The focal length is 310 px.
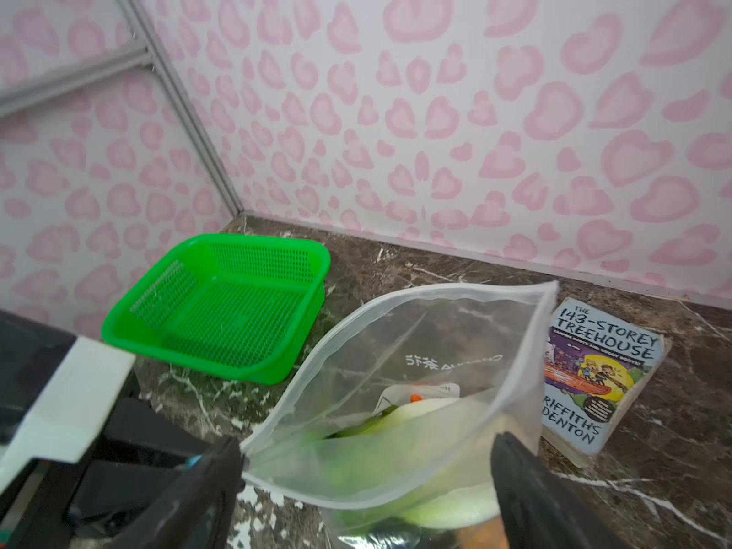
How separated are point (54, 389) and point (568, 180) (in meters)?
0.585

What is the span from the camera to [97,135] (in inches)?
25.18

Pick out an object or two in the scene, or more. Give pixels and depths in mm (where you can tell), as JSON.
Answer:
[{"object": "bag", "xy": [401, 380]}, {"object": "paperback book", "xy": [602, 375], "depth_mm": 392}]

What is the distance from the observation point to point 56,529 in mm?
131

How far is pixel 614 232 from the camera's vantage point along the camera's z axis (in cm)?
49.3

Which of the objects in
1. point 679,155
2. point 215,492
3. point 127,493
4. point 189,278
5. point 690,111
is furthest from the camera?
point 189,278

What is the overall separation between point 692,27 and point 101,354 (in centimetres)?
56.4

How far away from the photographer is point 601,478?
1.135 ft

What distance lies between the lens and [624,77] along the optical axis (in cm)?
37.7

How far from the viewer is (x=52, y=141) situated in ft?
1.921

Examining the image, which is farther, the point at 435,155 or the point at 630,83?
the point at 435,155

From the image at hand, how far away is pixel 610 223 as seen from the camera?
48.7 centimetres

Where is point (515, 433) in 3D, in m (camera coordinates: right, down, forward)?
(0.078, 0.078, 0.162)

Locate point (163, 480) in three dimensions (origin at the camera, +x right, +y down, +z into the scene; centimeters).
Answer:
(-10.7, 10.1, 16.0)

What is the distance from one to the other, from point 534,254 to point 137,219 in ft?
2.891

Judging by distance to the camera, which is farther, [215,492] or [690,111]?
[690,111]

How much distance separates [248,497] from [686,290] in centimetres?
70.7

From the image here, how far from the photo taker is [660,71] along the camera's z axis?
360 millimetres
